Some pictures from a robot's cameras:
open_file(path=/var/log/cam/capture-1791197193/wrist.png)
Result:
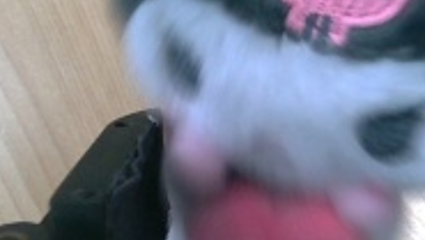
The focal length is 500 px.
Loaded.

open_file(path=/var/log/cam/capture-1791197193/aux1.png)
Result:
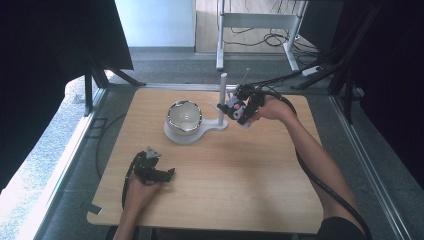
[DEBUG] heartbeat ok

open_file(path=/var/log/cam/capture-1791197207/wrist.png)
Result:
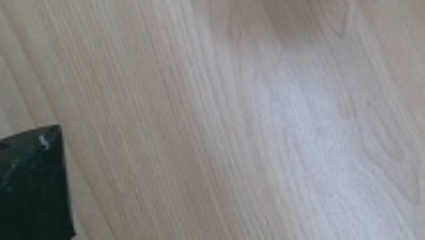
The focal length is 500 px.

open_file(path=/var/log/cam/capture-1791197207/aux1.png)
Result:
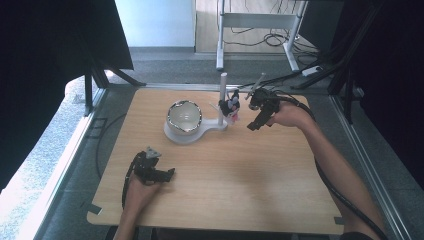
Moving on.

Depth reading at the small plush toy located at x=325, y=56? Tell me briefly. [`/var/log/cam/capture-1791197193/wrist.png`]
Roughly 7.3 cm from the viewpoint.
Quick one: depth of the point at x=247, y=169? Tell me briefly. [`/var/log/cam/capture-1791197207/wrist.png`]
Estimated at 25.8 cm.
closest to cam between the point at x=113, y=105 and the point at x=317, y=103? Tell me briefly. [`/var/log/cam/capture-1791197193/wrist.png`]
The nearer one is the point at x=317, y=103.
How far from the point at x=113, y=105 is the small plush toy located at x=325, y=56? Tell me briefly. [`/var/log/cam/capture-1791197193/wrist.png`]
Estimated: 18.0 cm.
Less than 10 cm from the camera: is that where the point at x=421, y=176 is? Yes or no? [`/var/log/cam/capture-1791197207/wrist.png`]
No
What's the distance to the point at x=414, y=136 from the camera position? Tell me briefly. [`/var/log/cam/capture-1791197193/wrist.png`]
The point at x=414, y=136 sits about 7.4 cm away.
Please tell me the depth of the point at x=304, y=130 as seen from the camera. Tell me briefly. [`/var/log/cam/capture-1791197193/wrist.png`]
Close to 7.6 cm.
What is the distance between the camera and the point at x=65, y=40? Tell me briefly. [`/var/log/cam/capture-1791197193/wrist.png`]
I'd say 24.2 cm.
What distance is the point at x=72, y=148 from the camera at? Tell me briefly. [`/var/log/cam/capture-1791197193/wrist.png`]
24.4 cm from the camera.
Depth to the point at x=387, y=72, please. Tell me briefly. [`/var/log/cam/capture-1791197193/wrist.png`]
Its depth is about 7.1 cm.
